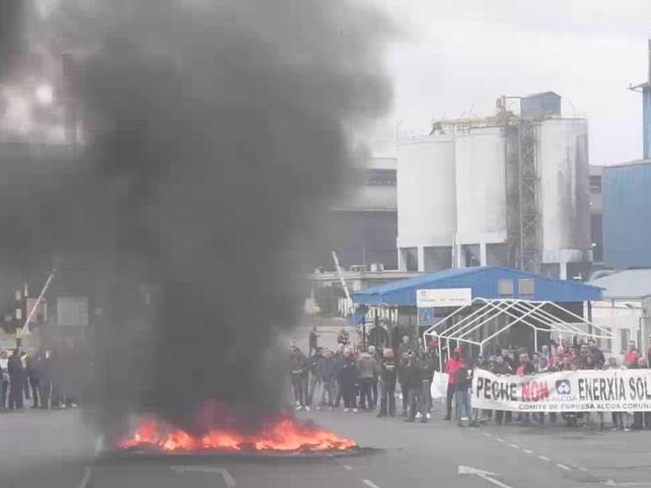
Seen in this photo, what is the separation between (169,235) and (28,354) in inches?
584

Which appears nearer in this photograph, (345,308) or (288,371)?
(288,371)

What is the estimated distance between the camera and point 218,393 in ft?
69.9

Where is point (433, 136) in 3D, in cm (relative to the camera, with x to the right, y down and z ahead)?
(516, -513, 6816)

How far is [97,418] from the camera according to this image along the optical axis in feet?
77.6

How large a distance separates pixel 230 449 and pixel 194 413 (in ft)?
2.59

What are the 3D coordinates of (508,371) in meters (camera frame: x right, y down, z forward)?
(3.70, 2.57, 28.84)

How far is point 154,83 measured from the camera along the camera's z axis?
20999mm

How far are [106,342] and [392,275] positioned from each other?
3905 cm

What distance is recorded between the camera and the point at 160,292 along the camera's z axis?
21.5 m

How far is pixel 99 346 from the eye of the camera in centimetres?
2746

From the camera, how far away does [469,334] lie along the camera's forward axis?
3970cm

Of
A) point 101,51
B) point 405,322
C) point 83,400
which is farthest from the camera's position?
point 405,322

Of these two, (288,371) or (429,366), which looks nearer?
(288,371)

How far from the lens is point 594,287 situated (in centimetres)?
3677

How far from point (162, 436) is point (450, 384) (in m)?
9.33

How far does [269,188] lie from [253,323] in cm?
206

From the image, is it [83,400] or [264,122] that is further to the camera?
[83,400]

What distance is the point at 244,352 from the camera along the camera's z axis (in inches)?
847

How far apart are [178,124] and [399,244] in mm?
46212

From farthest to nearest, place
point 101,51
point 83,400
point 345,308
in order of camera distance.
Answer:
point 345,308
point 83,400
point 101,51

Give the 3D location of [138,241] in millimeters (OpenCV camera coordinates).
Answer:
(-2782, -44, 21266)

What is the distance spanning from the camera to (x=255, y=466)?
1977 cm
